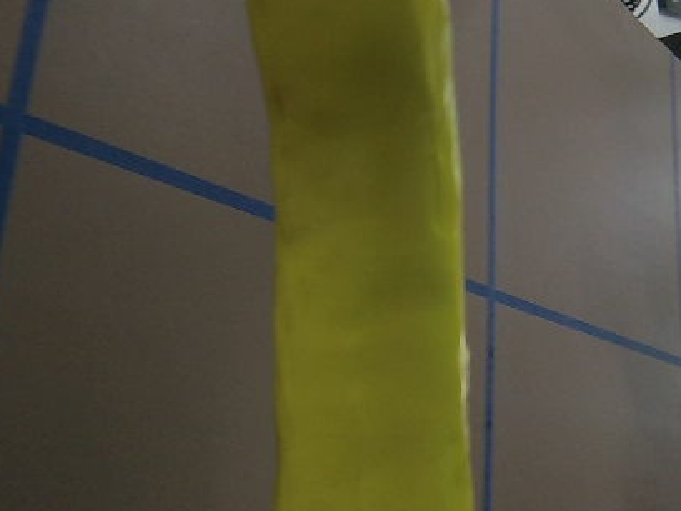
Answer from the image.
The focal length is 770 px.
The Euclidean distance from the surface at 606,398 to the surface at 467,140 measures 30.4 cm.
Relative to the camera, the surface at 368,105 sits at a depth of 13.1 cm.
The picture puts the surface at 606,398 at a depth of 76.1 cm.
The z-distance from the camera to the surface at 467,195 is 62.7 cm.
Of the pair the surface at 17,152 and the surface at 467,140, the one farther out is the surface at 467,140.
The surface at 135,227 lies at roughly 40.2 cm from the camera.
From the lens, the surface at 300,138 is about 13.5 cm away.
